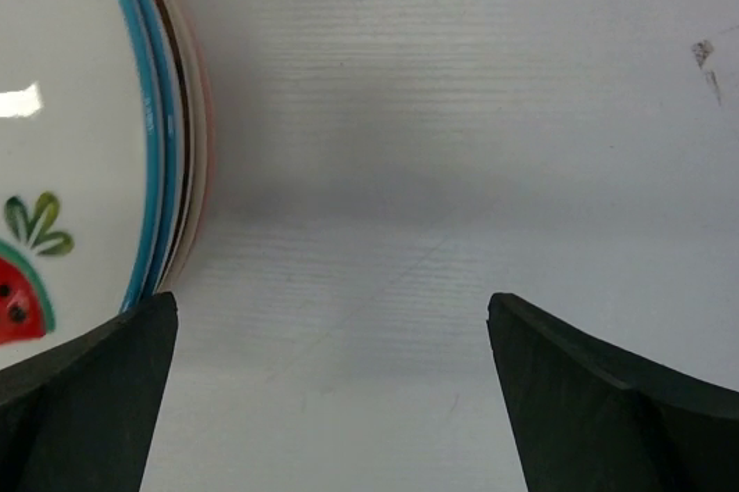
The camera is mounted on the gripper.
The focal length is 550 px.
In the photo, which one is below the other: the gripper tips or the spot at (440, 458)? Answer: The spot at (440, 458).
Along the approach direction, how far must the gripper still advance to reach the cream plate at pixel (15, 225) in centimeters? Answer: 2.2 cm.
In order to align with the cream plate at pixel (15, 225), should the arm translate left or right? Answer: Left.
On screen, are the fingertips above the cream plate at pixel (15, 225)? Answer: No.
